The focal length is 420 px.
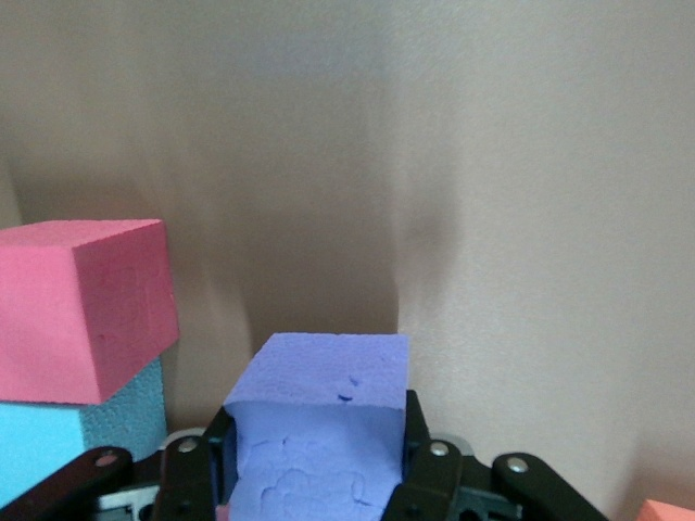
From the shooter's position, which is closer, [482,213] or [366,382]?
[366,382]

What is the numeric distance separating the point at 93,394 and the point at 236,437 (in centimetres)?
5.7

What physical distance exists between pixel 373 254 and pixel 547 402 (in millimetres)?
111

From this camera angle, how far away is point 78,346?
0.481ft

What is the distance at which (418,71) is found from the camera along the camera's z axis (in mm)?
172

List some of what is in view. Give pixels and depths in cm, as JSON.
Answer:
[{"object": "purple block", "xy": [320, 429], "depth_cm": 12.7}]

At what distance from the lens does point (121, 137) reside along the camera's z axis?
187 millimetres

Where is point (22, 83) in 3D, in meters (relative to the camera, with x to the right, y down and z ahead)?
(-0.145, -0.081, 0.185)

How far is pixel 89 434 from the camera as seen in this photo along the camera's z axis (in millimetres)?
161

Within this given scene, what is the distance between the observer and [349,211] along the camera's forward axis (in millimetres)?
187

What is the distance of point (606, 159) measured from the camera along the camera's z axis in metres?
0.174

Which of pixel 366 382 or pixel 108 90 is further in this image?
pixel 108 90

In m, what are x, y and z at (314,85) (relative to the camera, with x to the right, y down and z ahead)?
(-0.015, -0.076, 0.176)

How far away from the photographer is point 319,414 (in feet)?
0.414

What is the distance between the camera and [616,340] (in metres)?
0.192

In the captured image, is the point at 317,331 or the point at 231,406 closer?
the point at 231,406

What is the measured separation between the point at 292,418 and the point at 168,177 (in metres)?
0.125

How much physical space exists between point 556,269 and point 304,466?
0.442ft
